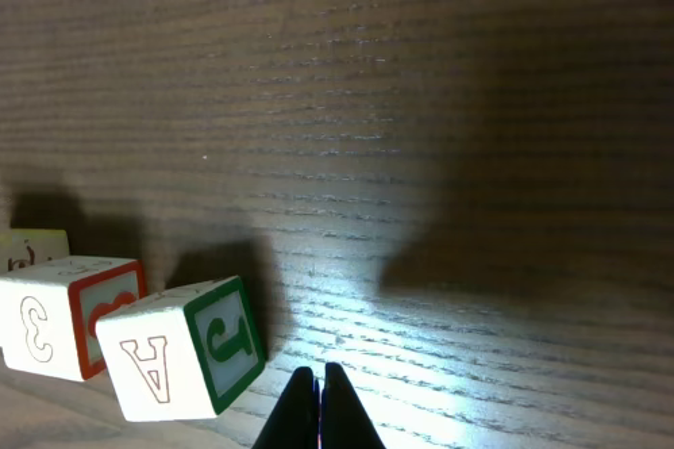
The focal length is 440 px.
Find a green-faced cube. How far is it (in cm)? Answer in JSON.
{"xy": [181, 344], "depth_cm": 10.6}
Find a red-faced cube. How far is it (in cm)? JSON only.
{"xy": [52, 296], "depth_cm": 11.8}
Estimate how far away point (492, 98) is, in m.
0.099
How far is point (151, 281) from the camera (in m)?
0.144
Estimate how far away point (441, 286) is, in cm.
11.2
